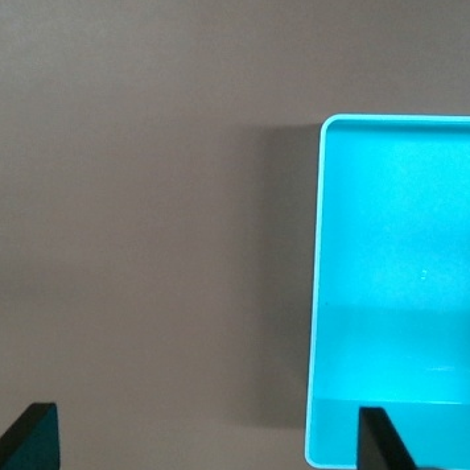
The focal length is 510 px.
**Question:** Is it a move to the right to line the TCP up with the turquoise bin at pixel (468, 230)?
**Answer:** Yes.

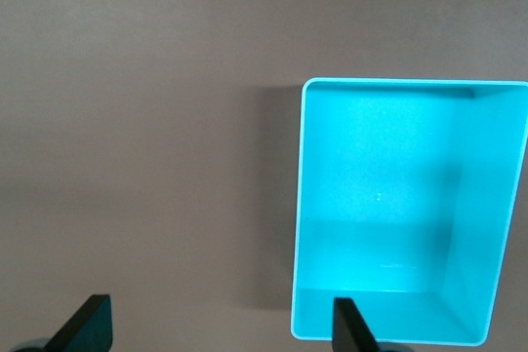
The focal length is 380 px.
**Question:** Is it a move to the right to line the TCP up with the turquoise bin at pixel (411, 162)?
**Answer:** Yes.

